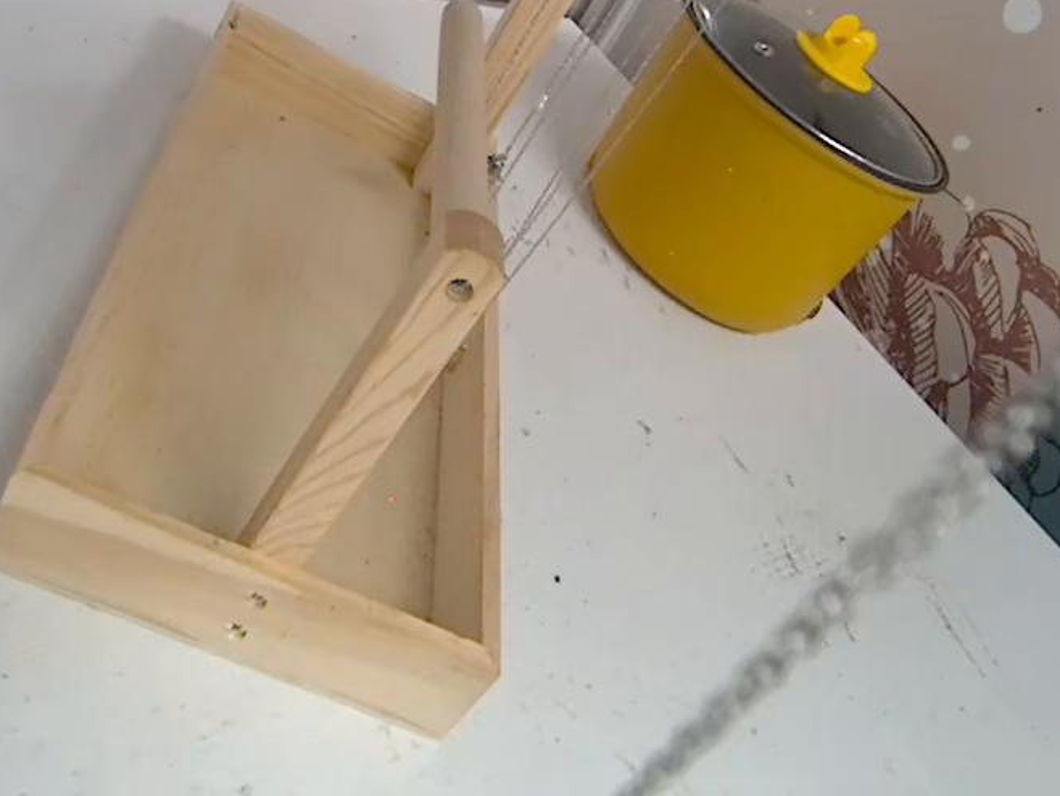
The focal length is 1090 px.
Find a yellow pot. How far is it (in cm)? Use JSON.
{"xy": [757, 163], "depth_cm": 55.6}
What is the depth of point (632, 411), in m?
0.517
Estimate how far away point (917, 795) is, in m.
0.423
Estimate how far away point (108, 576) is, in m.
0.307
